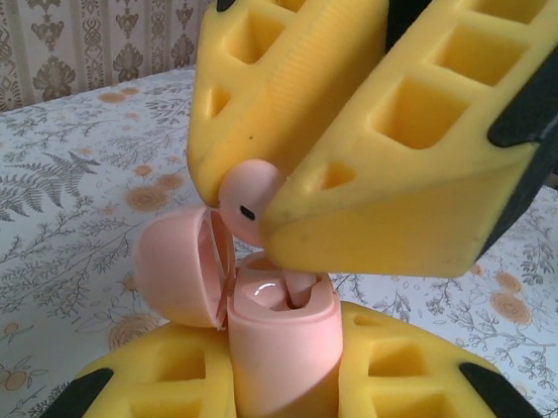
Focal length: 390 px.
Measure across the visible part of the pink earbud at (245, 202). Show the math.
Actual size ≈ 1.5 cm
Opposite edges: (236, 236), (258, 160)
Apparent size = √((258 − 236)² + (236 − 160)²) = 79 px
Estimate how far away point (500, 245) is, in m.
0.486
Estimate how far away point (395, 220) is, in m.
0.056
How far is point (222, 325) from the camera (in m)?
0.068
